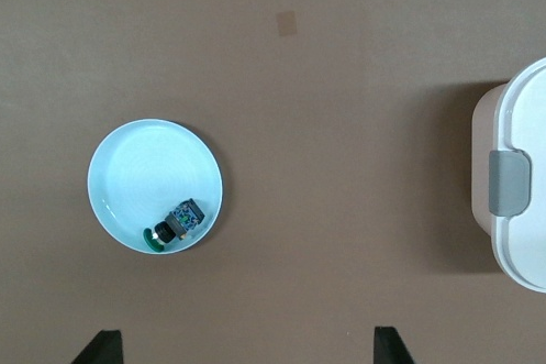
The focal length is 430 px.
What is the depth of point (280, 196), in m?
0.579
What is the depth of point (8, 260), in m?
0.621
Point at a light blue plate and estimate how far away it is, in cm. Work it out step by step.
Pixel: (151, 165)
Opposite edges: (88, 186), (222, 186)
Apparent size = 222 − 88 = 134 px
Actual size ≈ 18.5 cm
Depth = focal length × actual size ÷ apparent size = 430 × 18.5 ÷ 134 = 59.4 cm
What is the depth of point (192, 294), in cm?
61.1
